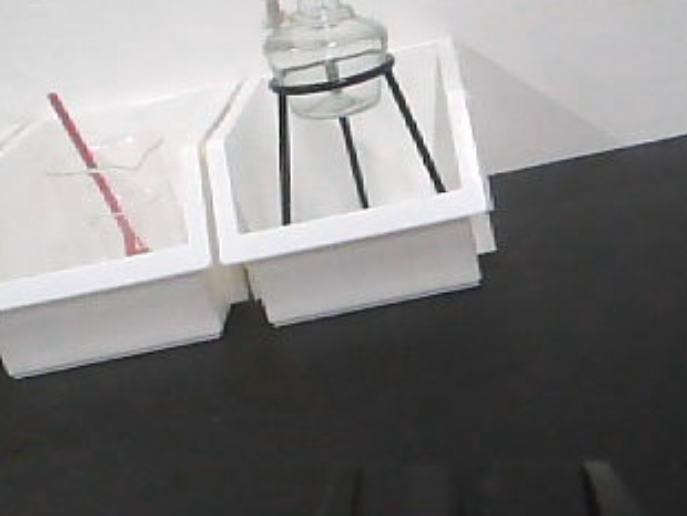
Check whether the spot at pixel (351, 297) lies at a greater depth than the spot at pixel (652, 446).
A. No
B. Yes

B

Check whether the spot at pixel (169, 178) lies at a greater depth than the spot at pixel (16, 322).
A. Yes
B. No

A

How far is the spot at pixel (648, 167) from where the picture was taken?
A. 124.0cm
B. 70.9cm
C. 379.7cm
D. 217.0cm

B

Quick one: depth of the spot at pixel (306, 211)?
A. 131.9cm
B. 236.0cm
C. 73.7cm

C

The spot at pixel (646, 14): less than 40cm from camera?
A. No
B. Yes

A

Now find how far the spot at pixel (351, 297) is from the spot at pixel (16, 322).
A. 60.1cm
B. 19.1cm
C. 33.9cm

B

distance the spot at pixel (652, 446) and the spot at pixel (169, 178)
A. 46.2cm
B. 75.1cm
C. 28.4cm

A

Straight-line distance, the spot at pixel (648, 167) to the spot at pixel (306, 211)?
A. 22.9cm
B. 10.6cm

A

